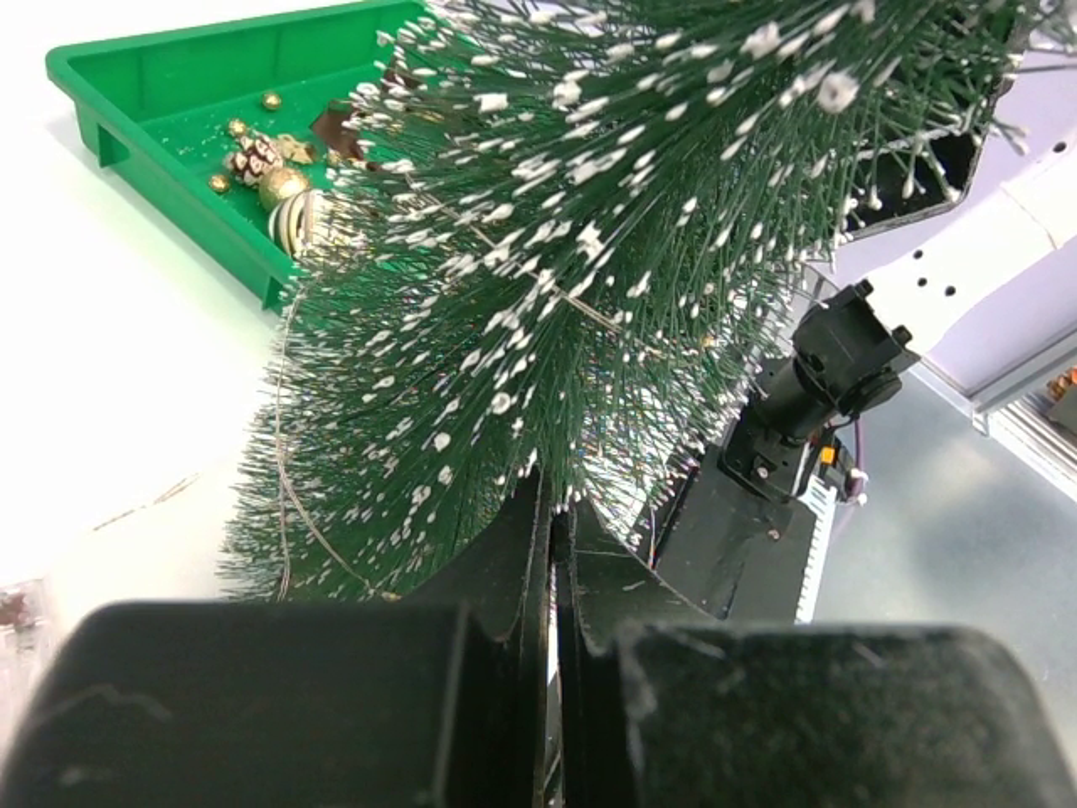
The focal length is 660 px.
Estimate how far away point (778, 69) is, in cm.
10.0
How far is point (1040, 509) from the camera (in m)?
0.755
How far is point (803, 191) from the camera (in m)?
0.112
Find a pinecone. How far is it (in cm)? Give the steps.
Pixel: (256, 159)
Edge pixels: (236, 177), (271, 141)
Size in the image = √((271 − 236)² + (177 − 141)²) = 50 px
True size ≈ 3.7 cm
Distance from the camera = focal length × true size / size in the image = 660 × 3.7 / 50 = 48.8 cm
